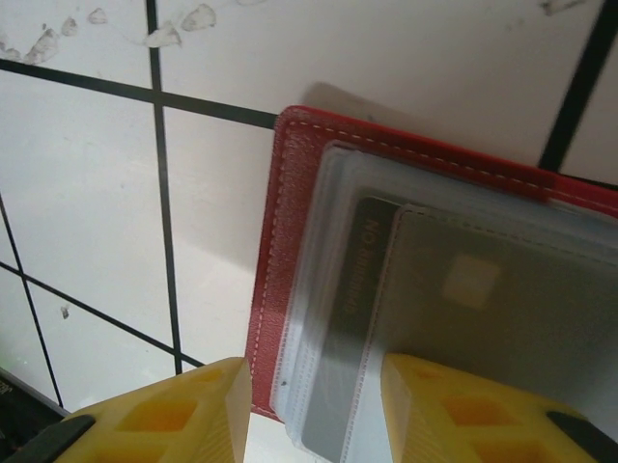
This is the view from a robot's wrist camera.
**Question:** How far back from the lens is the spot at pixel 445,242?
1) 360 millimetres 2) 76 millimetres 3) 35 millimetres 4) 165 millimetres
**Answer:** 2) 76 millimetres

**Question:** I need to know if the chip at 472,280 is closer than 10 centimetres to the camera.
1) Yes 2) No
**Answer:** 1) Yes

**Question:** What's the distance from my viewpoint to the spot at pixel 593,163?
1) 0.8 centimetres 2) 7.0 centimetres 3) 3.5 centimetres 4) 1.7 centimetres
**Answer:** 2) 7.0 centimetres

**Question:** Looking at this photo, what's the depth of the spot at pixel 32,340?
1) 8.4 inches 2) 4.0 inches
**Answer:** 1) 8.4 inches

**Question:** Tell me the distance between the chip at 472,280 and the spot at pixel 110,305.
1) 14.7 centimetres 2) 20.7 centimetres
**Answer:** 1) 14.7 centimetres

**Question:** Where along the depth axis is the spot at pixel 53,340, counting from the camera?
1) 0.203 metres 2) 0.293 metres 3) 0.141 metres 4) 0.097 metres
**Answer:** 1) 0.203 metres

